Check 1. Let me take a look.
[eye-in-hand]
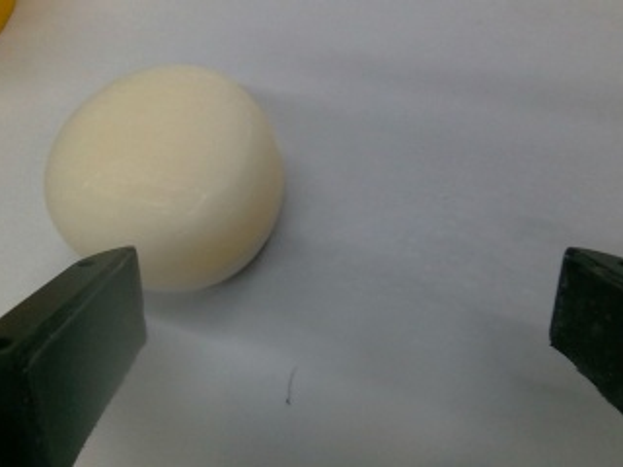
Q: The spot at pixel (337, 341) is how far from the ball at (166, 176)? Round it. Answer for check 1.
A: 3 inches.
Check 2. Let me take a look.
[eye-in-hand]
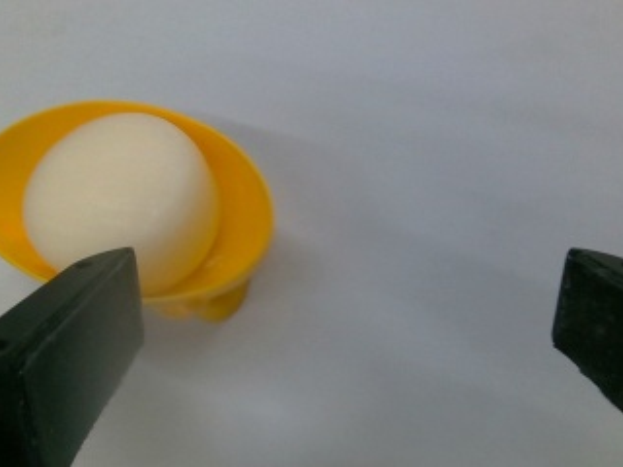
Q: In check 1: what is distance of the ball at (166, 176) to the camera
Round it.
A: 4 inches.
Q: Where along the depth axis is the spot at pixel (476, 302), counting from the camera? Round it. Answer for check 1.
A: 5 inches.
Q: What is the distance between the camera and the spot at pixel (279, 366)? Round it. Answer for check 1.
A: 5 inches.
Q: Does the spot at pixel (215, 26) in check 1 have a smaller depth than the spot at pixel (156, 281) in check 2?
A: No.
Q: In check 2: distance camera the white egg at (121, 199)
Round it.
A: 6 inches.
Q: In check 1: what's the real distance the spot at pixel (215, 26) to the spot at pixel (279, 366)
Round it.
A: 6 inches.
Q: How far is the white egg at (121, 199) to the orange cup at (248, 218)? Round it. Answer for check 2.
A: 2 inches.
